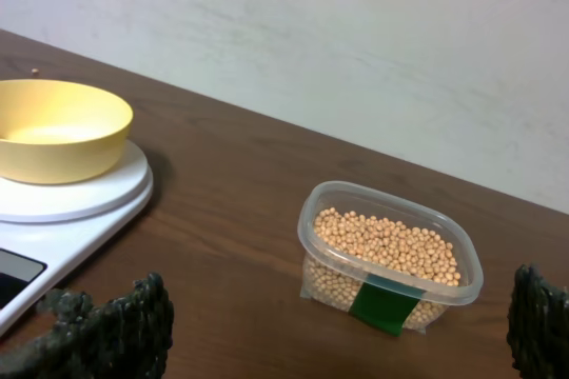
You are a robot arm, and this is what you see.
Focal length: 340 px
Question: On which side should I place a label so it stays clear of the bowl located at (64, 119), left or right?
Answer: Right.

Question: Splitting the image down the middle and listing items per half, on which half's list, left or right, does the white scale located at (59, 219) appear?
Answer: Left.

